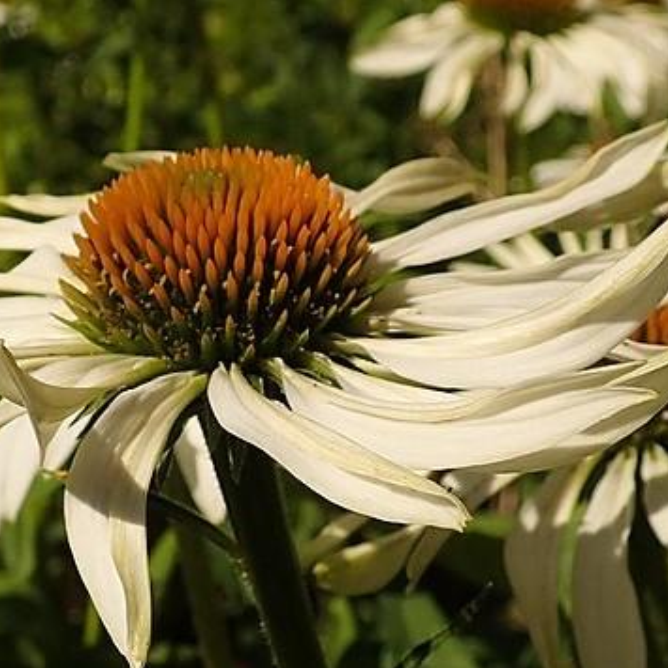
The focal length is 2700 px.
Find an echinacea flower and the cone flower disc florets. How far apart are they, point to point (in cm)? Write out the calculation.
Echinacea flower: at (245, 343), depth ≈ 31.0 cm
Cone flower disc florets: at (219, 258), depth ≈ 30.9 cm
Difference across the image ≈ 1.0 cm
Depth difference = 31.0 - 30.9 = 0.1 cm
Total distance = √(difference across the image² + depth difference²) = √(1.0² + 0.1²) = 1.0 cm
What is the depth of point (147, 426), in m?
0.295
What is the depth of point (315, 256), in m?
0.316
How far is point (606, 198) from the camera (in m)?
0.312
